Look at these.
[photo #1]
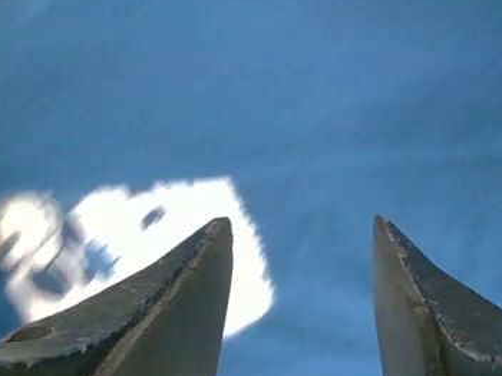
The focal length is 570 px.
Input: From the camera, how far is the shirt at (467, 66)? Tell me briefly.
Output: Somewhere near 22.5 cm.
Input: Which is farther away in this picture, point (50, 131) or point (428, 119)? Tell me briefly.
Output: Point (50, 131), I'd say.
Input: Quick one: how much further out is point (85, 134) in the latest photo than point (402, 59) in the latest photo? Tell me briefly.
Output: Something like 5.3 cm.
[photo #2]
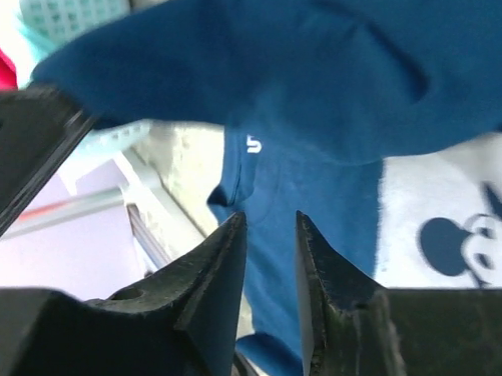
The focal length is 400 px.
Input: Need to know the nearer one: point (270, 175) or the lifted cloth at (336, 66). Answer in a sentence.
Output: The lifted cloth at (336, 66) is closest.
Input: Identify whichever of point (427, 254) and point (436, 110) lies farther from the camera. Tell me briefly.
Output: Point (427, 254), by depth.
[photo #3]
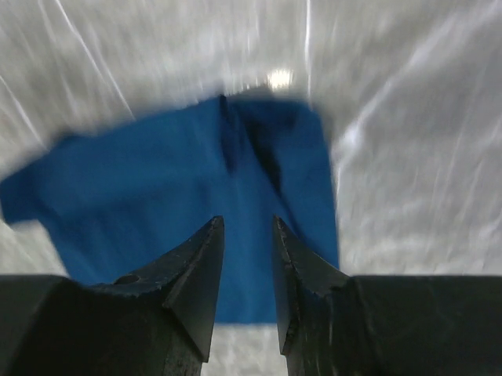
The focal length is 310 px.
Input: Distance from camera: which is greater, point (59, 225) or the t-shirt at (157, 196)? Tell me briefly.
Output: Point (59, 225), I'd say.
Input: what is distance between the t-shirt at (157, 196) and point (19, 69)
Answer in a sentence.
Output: That's roughly 16.6 cm.
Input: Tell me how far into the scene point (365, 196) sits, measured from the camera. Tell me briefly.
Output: Maybe 21.0 cm.
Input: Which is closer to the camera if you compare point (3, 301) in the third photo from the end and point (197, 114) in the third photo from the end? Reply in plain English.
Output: Point (197, 114) in the third photo from the end, I think.
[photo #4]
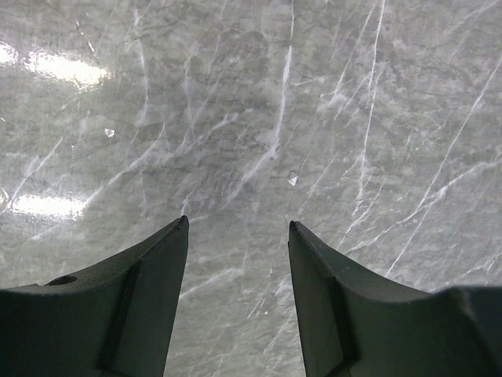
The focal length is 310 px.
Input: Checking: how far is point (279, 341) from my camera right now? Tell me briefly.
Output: 37.9 cm from the camera.
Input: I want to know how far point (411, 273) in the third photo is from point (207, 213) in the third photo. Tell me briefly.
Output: Just about 15.4 cm.
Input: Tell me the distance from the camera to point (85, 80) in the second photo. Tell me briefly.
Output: Close to 15.2 cm.
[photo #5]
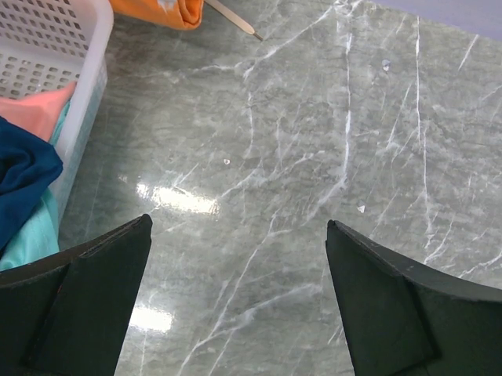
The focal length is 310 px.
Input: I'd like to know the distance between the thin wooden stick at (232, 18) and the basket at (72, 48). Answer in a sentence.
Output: That's roughly 19.4 cm.
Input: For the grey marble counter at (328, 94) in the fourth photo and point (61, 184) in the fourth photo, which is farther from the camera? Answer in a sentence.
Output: That's the grey marble counter at (328, 94) in the fourth photo.
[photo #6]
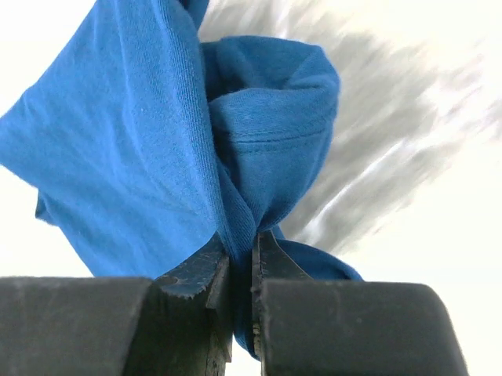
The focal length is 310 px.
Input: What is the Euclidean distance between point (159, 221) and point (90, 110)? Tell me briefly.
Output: Roughly 8.0 cm.
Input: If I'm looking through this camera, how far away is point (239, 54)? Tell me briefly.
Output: Approximately 15.3 cm.
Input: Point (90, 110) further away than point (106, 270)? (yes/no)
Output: no
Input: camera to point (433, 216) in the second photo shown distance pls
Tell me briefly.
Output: Somewhere near 17.0 cm.
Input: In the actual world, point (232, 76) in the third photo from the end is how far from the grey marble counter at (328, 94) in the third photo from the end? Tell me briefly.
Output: Looks like 10.2 cm.
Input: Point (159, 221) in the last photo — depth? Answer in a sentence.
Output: I'd say 19.5 cm.
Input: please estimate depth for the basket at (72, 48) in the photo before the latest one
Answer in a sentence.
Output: The basket at (72, 48) in the photo before the latest one sits about 33.7 cm away.
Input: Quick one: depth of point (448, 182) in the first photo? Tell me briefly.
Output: 24.6 cm.
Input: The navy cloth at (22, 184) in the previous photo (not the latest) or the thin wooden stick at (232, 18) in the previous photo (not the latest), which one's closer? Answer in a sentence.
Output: It's the navy cloth.
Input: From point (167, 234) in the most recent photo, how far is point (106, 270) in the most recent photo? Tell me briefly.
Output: Straight line: 8.2 cm.
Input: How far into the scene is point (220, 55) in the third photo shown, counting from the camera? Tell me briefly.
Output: Looks like 20.4 cm.
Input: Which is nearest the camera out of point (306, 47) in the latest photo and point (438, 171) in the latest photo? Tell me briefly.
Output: Closer: point (306, 47) in the latest photo
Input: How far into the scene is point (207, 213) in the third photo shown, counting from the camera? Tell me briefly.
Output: Close to 22.3 cm.
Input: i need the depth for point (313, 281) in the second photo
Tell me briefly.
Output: Roughly 8.4 cm from the viewpoint.
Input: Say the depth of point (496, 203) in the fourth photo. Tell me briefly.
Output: Maybe 46.3 cm.
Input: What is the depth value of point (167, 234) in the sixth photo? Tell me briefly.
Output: 19.6 cm or so.
